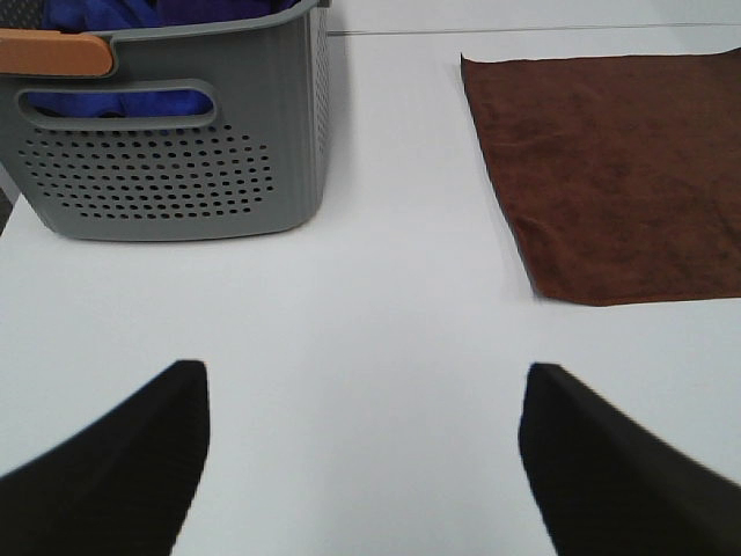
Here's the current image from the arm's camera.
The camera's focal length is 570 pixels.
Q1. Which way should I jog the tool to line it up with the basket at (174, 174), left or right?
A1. Left.

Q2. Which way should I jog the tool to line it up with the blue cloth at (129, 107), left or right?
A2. Left.

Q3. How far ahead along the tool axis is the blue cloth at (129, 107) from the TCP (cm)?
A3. Approximately 30.1 centimeters.

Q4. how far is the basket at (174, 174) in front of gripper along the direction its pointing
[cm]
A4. Approximately 30.1 centimeters.

